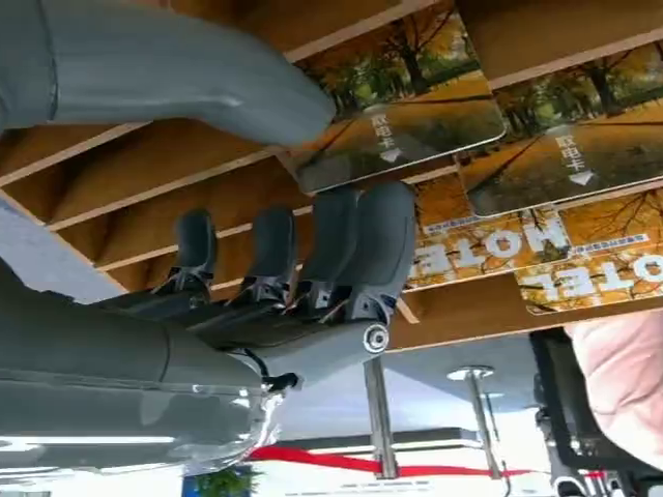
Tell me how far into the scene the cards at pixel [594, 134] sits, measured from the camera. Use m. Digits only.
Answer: 0.154
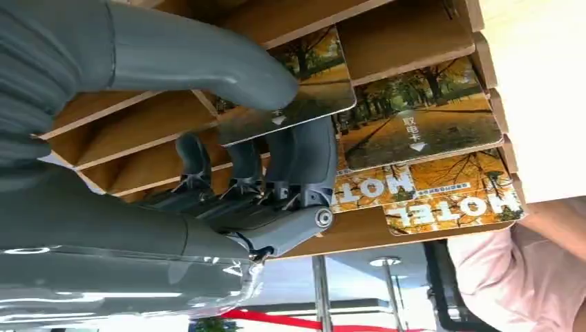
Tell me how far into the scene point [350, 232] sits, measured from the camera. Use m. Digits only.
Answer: 0.220
